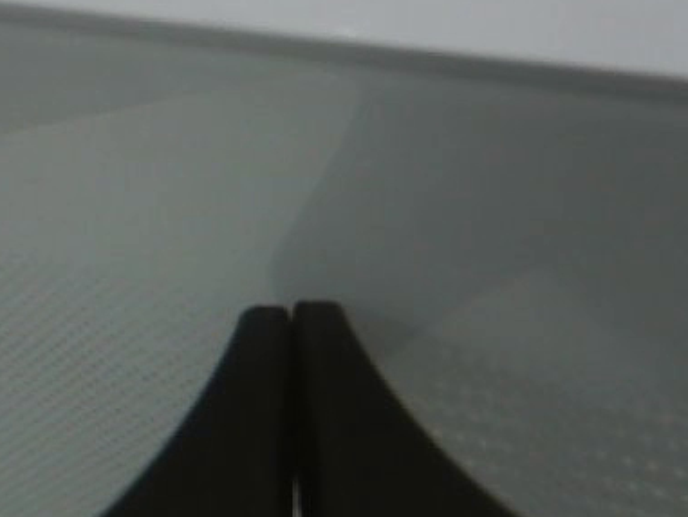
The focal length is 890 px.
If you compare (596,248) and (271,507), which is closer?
(271,507)

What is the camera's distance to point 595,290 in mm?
111

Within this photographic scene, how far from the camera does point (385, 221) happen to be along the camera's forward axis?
0.11 m

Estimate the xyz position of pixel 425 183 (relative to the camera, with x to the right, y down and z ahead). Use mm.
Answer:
(10, -9, 109)

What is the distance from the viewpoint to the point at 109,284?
129 mm

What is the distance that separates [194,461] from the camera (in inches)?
3.28

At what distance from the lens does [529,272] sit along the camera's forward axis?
0.11 meters

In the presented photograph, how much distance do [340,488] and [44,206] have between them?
67mm

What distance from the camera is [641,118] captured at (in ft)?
0.32

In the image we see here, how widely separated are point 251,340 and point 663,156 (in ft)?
0.17

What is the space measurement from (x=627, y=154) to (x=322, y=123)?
3.5 centimetres

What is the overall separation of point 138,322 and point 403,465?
6.1 centimetres

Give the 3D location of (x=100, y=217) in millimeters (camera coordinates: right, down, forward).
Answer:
(-34, -6, 123)

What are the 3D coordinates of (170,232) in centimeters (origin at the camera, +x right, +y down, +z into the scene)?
(-2.4, -0.4, 12.1)

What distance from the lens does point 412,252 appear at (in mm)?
114

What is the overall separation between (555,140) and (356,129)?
2.3 cm

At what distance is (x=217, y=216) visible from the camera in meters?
0.12

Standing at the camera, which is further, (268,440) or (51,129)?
(51,129)

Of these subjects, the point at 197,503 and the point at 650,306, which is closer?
the point at 197,503

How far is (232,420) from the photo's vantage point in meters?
0.09
